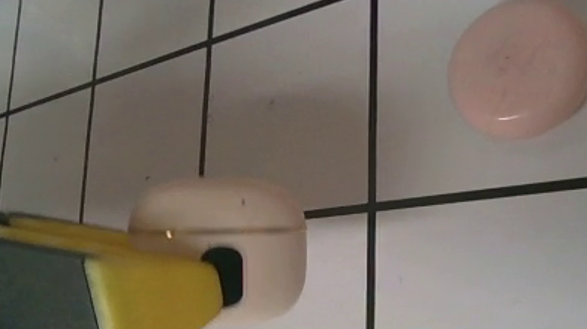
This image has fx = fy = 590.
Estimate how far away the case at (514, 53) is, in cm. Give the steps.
True size ≈ 4.9 cm
Edge pixels: (491, 7), (552, 129)
Size in the image = √((552 − 491)² + (129 − 7)²) = 136 px
Distance = focal length × true size / size in the image = 590 × 4.9 / 136 = 21.3 cm
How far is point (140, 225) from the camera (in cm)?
17.6
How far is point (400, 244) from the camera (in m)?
0.23
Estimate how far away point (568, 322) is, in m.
0.20
